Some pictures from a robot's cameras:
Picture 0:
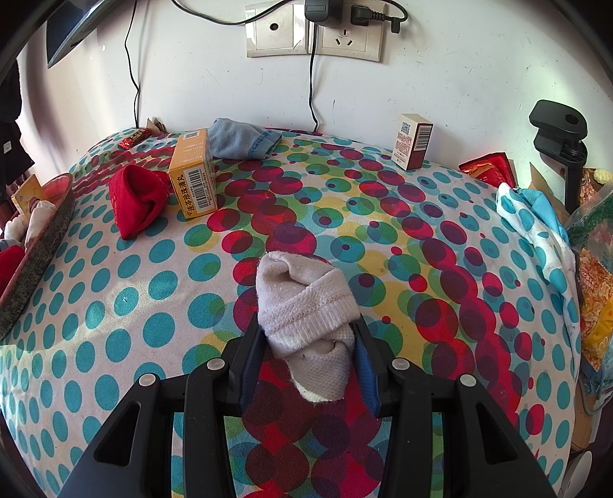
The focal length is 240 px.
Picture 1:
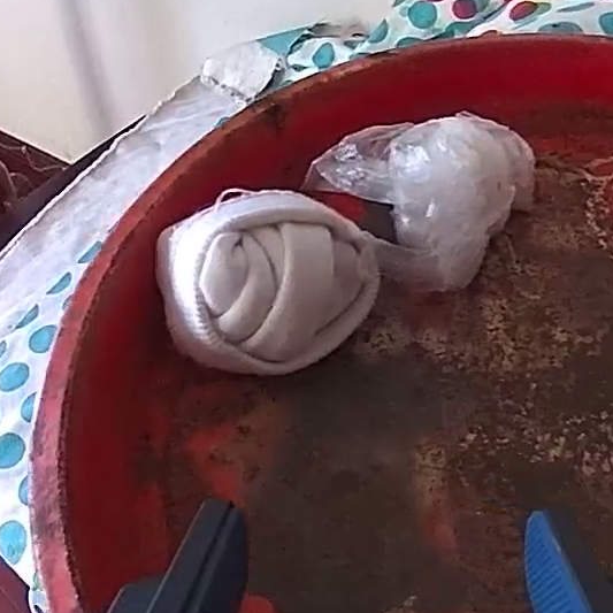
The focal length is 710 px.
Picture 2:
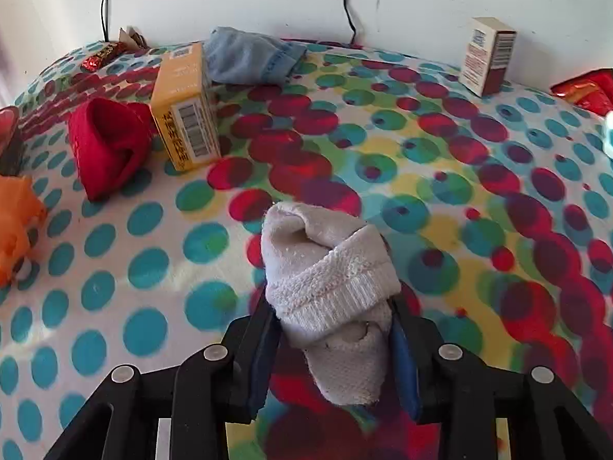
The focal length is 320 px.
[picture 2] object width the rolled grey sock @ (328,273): 4.1 cm.
